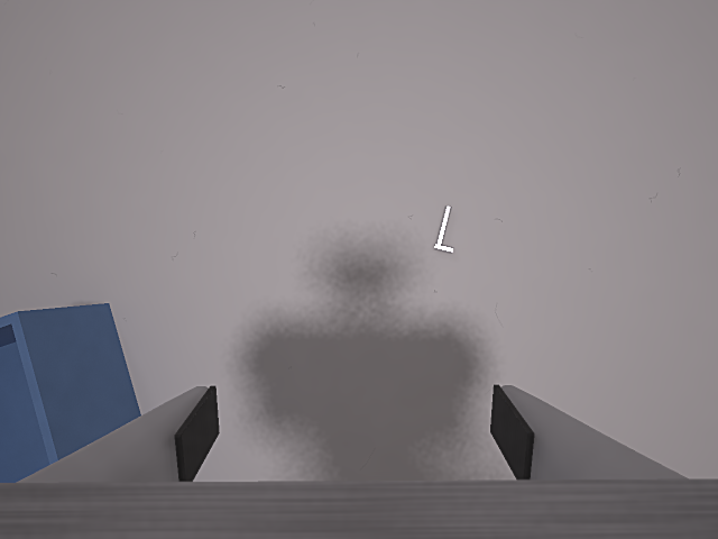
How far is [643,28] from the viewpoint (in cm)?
29.1

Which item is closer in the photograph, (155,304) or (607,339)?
(607,339)

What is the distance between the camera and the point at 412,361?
306 mm

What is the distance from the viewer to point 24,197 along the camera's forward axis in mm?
344

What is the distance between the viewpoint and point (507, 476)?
297mm

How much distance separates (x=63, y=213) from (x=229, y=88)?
177 millimetres

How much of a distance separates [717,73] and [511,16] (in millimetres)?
151

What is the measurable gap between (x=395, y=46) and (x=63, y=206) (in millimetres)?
305

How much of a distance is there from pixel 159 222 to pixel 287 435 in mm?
201

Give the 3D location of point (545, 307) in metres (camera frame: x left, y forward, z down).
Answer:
(-0.138, 0.296, 0.028)

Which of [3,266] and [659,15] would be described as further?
[3,266]

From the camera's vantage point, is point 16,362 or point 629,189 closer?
point 629,189

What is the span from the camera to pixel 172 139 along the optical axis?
0.330 m

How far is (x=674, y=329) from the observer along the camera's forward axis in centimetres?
28.6

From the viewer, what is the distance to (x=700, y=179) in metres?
0.285

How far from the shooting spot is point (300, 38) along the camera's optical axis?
1.049ft

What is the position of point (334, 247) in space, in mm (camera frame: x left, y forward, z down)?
(19, 314, -17)
